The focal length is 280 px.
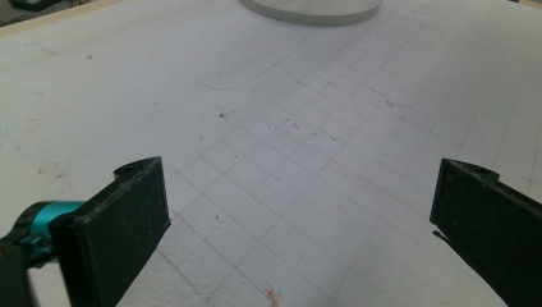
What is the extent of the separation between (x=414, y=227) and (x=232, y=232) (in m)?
0.110

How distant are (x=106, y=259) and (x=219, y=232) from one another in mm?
100

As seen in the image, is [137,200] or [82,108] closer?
[137,200]

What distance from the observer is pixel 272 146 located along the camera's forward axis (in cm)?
20.3

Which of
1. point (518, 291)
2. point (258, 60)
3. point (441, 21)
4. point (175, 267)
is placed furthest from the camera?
point (441, 21)

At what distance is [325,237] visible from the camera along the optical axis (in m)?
0.160

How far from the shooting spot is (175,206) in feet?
0.546

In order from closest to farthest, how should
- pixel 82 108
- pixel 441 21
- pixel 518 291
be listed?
pixel 518 291
pixel 82 108
pixel 441 21

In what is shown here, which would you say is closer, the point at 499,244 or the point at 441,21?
the point at 499,244

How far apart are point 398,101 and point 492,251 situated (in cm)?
19.7

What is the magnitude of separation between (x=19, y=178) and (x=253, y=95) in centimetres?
17.1

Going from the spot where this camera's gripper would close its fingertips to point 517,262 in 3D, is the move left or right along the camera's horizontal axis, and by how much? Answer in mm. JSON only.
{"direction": "right", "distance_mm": 48}

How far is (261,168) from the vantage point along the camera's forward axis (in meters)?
0.189

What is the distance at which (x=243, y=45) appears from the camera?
0.294 metres

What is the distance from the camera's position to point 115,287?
0.208 ft

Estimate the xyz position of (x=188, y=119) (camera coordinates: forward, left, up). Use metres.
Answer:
(0.216, 0.064, 0.026)

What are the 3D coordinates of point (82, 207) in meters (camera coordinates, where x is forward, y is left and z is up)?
(0.062, 0.043, -0.012)

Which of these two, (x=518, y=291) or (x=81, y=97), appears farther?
(x=81, y=97)

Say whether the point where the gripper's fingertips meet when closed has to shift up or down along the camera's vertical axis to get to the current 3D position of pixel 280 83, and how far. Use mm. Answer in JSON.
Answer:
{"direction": "up", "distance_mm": 71}

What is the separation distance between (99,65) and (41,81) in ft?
0.152

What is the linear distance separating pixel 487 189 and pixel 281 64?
0.748ft

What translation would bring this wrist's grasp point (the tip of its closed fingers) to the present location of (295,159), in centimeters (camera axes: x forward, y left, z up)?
(8.3, -0.8, 0.3)

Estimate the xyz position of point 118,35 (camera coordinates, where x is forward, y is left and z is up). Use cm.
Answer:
(29.4, 16.4, 12.6)

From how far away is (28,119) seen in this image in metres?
0.206

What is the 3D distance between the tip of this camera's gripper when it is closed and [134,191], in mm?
61

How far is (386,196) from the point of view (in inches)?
7.11

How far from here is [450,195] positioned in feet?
0.286
